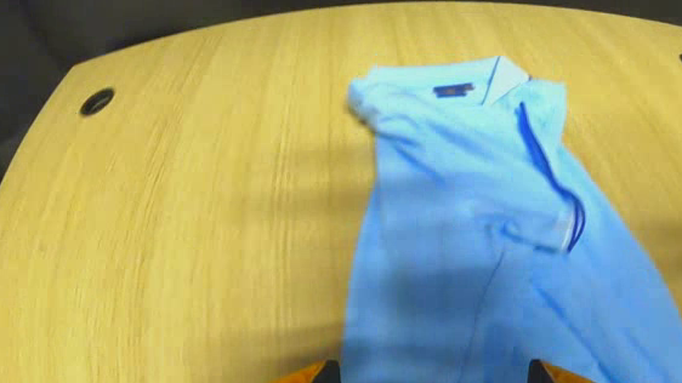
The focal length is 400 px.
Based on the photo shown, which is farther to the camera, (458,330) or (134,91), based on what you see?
(134,91)

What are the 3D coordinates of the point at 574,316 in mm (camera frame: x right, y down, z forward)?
(148, 94, 206)

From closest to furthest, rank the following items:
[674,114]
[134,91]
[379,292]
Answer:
1. [379,292]
2. [674,114]
3. [134,91]

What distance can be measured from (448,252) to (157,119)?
1.172 ft

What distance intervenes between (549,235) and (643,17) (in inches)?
21.78

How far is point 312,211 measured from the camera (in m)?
0.303

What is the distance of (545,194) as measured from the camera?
0.261 m

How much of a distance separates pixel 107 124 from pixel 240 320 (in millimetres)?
343

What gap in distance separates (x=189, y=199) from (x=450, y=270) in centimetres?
23.0

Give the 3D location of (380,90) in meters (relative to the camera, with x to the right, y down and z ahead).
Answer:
(0.034, -0.110, 0.358)

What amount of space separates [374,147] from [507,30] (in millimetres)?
289

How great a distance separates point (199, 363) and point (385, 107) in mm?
282

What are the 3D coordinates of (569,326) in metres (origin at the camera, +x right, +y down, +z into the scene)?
(0.143, 0.100, 0.203)

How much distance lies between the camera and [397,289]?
24.7cm

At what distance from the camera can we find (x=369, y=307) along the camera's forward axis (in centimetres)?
24.4

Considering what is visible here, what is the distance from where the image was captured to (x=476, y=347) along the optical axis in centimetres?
20.9

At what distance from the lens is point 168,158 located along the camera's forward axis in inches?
14.41

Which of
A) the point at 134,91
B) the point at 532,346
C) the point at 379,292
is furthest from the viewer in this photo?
the point at 134,91

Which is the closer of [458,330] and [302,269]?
[458,330]

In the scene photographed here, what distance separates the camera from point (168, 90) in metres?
0.442

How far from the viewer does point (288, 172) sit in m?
0.331

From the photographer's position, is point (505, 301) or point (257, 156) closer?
point (505, 301)

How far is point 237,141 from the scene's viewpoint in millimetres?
366
